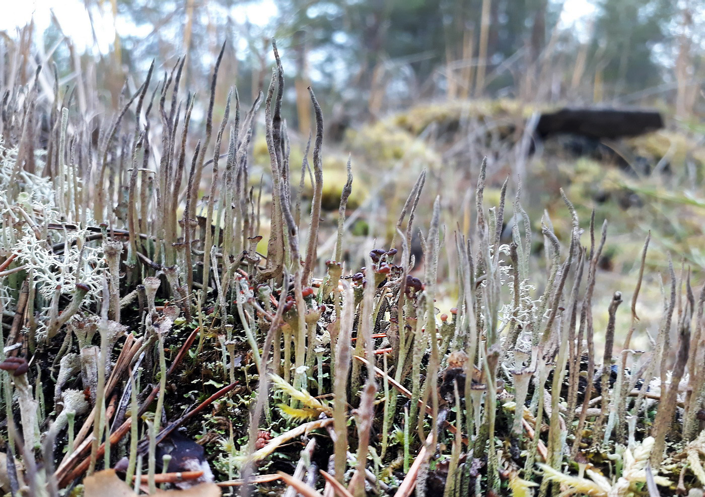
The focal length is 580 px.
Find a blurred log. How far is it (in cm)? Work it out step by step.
Position in the image: (599, 122)
Edges: (537, 123), (662, 121)
Apparent size = sqrt((662 - 537)^2 + (123 - 121)^2) = 125 px
Actual size: about 22.0 cm
Depth = focal length * actual size / apparent size = 580 * 22.0 / 125 = 102.1 cm
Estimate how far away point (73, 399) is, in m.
0.273
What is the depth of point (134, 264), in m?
0.308
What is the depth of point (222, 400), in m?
0.282
